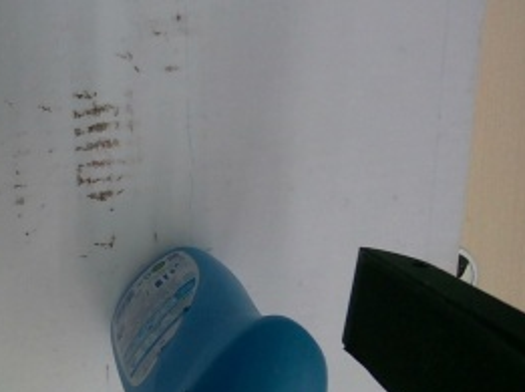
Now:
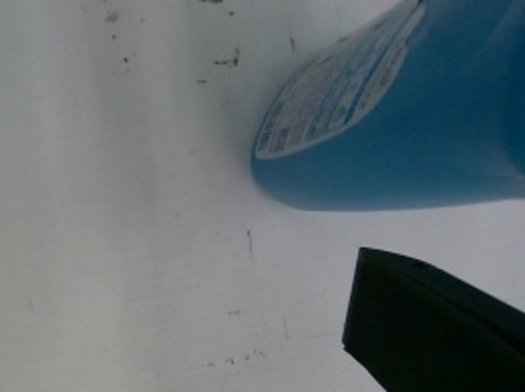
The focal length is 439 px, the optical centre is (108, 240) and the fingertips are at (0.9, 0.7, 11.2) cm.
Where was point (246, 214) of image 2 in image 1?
[106, 353]
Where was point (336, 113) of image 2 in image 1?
[133, 359]
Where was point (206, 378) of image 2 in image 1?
out of view
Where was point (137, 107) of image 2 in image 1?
[32, 269]
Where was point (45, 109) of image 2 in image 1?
out of view
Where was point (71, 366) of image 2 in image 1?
out of view
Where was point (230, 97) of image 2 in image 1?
[103, 270]
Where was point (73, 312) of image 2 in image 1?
out of view
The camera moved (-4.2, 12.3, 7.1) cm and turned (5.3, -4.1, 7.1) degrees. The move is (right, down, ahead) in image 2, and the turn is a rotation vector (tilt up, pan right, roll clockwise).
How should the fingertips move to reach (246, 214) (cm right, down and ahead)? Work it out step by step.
In image 1: (106, 353)
Lens distortion: small
Without the rotation = (106, 353) rotated by (-5.3, 4.1, -7.1) degrees = (155, 395)
Shift in y = 395 - 214 = 181 px
Pixels from centre = 395 - 240 = 155 px
Depth = (focal length * move down - pixels from centre * move ahead) / shift = (439 * 12.3 - 155 * 7.1) / 181 = (5399.7 - 1100.5) / 181 = 4299.2 / 181 = 23.8 cm
Right of the camera = (x - centre x) * depth / focal length = (246 - 108) * 23.8 / 439 = 7.5 cm
Down from the camera = (y - centre y) * depth / focal length = (214 - 240) * 23.8 / 439 = -1.4 cm
Offset = (right, down, depth) - fingertips = (7.5, -1.4, 23.8) - (0.9, 0.7, 11.2) = (6.6, -2.1, 12.6) cm
Between the fingers? no
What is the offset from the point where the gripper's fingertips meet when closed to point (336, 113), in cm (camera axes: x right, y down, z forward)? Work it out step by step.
In image 1: (133, 359)
Lens distortion: small
Without the rotation = (133, 359) rotated by (-5.3, 4.1, -7.1) degrees = (184, 399)
Shift in y = 399 - 113 = 286 px
Pixels from centre = 399 - 240 = 159 px
Depth = (focal length * move down - pixels from centre * move ahead) / shift = (439 * 12.3 - 159 * 7.1) / 286 = (5399.7 - 1128.9) / 286 = 4270.8 / 286 = 14.9 cm
Right of the camera = (x - centre x) * depth / focal length = (336 - 108) * 14.9 / 439 = 7.7 cm
Down from the camera = (y - centre y) * depth / focal length = (113 - 240) * 14.9 / 439 = -4.3 cm
Offset = (right, down, depth) - fingertips = (7.7, -4.3, 14.9) - (0.9, 0.7, 11.2) = (6.8, -5.0, 3.7) cm
Between the fingers? no
